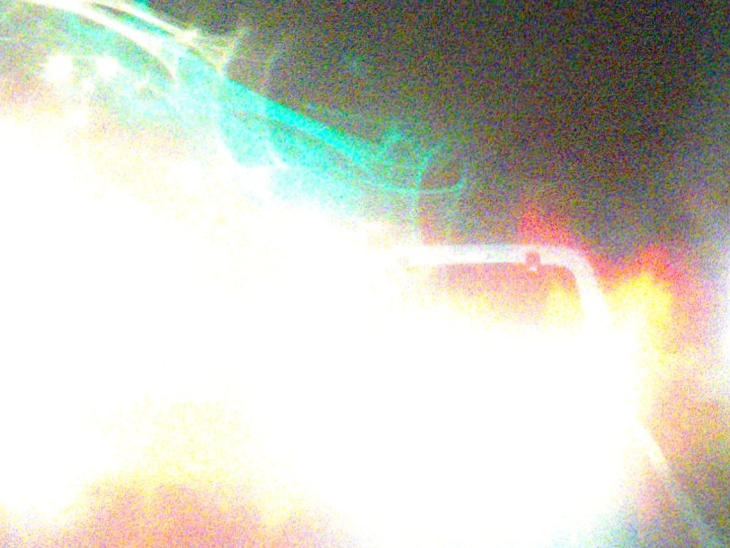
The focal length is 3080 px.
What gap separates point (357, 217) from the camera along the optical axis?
642 inches

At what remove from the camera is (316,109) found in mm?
16363

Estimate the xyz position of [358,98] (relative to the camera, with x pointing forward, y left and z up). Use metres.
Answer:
(16.38, 0.03, 0.93)

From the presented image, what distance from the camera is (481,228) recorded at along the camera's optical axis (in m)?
16.3

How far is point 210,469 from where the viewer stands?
16.2 m

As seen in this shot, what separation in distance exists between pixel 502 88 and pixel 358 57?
2.61 feet

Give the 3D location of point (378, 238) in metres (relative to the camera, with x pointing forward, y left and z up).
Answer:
(16.35, -0.07, 0.19)

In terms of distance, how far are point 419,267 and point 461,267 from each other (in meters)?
0.22

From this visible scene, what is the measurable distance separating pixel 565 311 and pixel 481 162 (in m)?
0.91

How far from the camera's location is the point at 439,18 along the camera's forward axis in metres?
16.4

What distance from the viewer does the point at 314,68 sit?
16286mm

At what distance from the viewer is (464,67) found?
16305mm

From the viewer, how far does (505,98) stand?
16.3 metres

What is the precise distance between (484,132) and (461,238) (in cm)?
59

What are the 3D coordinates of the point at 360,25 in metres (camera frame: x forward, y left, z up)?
(16.38, 0.03, 1.31)

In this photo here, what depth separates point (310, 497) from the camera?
1638 cm

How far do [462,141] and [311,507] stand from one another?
6.83 feet

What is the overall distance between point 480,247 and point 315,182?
95 cm
